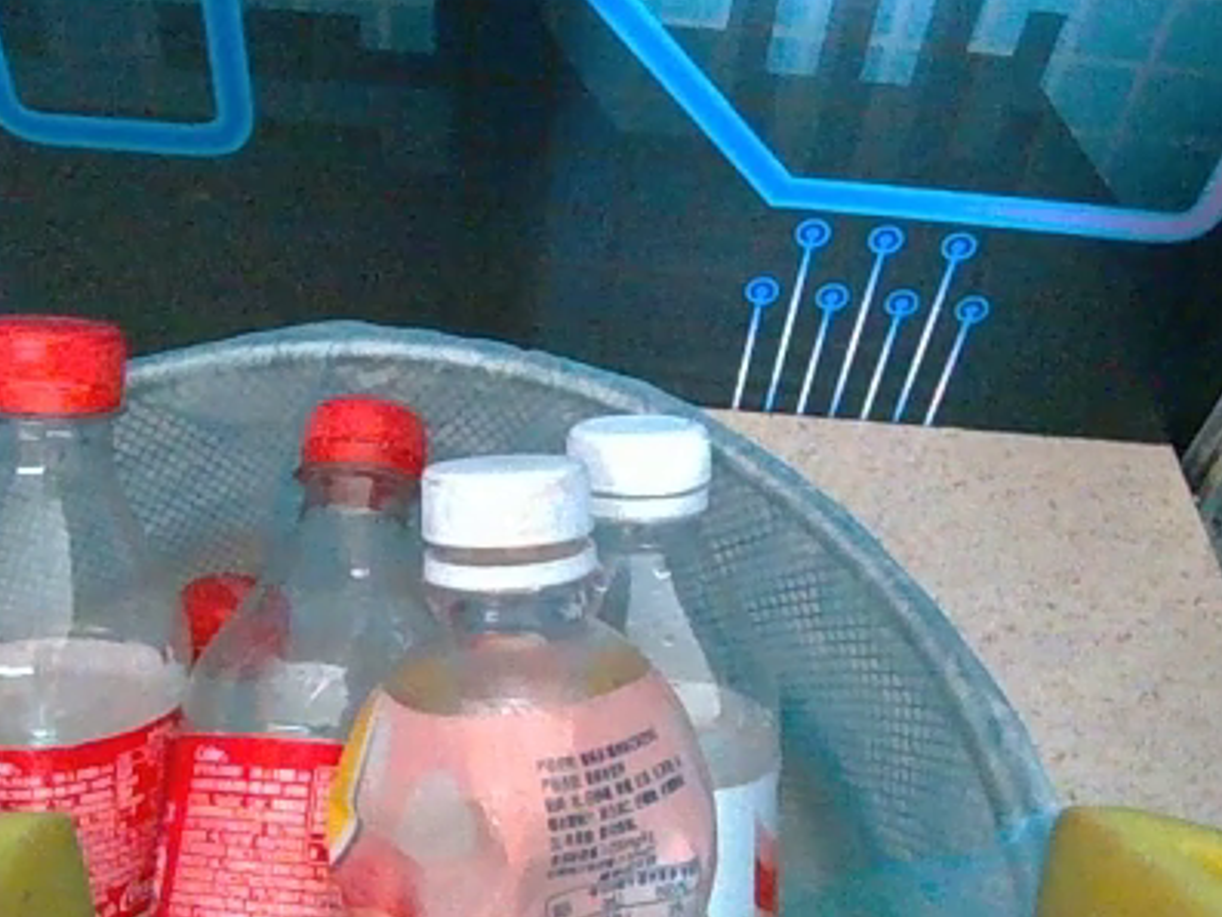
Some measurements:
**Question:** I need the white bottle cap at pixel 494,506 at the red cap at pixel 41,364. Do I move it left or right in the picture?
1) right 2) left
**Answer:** 2) left

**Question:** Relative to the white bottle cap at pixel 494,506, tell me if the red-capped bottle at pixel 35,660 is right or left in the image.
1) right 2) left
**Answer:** 2) left

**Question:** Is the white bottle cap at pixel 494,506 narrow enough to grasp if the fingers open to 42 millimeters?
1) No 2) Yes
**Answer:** 2) Yes

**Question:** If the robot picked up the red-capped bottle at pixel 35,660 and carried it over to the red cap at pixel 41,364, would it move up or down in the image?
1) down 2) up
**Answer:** 2) up

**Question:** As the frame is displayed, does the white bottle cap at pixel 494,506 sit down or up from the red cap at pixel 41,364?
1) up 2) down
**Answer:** 2) down

